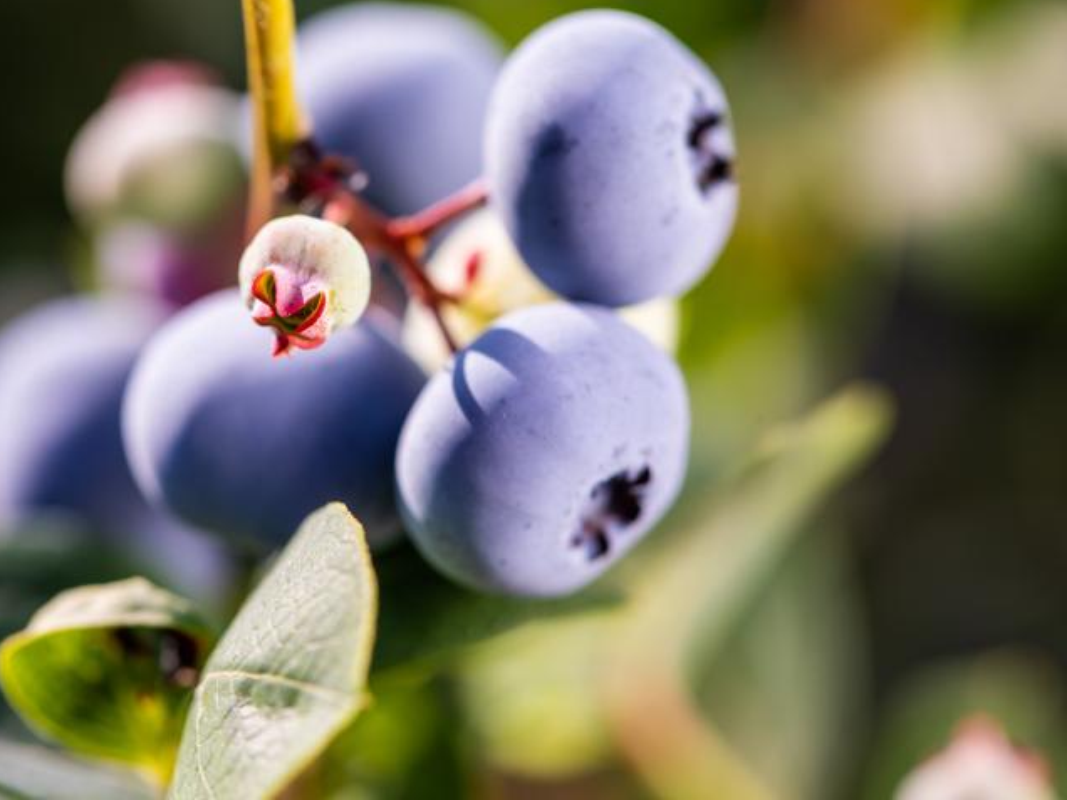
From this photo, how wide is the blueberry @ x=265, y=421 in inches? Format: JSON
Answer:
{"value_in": 0.5}
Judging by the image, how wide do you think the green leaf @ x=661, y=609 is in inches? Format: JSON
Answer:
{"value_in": 0.7}
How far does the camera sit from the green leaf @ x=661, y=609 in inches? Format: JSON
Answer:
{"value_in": 7.6}
